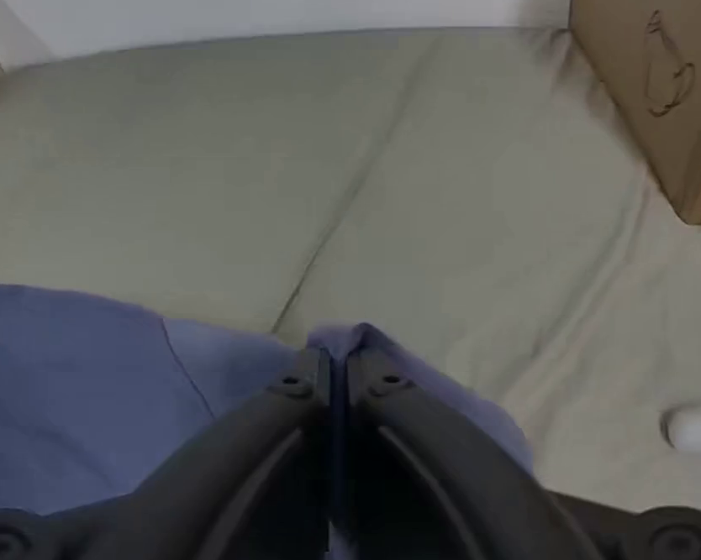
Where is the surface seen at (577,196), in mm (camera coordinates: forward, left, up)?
(493, -255, 82)

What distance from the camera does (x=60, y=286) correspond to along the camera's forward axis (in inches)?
18.39

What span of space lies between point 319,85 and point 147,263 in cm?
42.0

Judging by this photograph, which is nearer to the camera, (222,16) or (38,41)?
(222,16)

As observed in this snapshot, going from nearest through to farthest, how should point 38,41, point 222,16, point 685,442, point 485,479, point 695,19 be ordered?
point 485,479 → point 685,442 → point 695,19 → point 222,16 → point 38,41

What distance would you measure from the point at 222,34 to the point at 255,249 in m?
0.70

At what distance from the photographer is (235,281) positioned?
459 mm

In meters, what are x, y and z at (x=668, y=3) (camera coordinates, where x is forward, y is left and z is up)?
(0.414, -0.385, 0.296)

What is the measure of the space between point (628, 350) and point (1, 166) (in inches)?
35.68

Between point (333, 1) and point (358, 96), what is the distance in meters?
0.33

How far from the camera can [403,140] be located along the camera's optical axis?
0.59 metres

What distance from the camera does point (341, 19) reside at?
2.882 feet

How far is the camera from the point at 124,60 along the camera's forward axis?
2.991 feet

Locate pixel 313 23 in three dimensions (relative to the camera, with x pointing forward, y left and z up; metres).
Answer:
(0.889, 0.075, 0.531)

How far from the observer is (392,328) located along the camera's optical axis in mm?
410

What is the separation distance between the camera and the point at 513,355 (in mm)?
380

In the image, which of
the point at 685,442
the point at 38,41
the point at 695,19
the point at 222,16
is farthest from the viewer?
the point at 38,41

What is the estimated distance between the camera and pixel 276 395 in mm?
97

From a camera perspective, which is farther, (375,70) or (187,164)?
(375,70)

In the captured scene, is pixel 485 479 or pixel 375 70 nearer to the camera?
pixel 485 479

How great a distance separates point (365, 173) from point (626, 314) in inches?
12.94

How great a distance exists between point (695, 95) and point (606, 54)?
11.83 inches

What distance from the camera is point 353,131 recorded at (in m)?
0.62
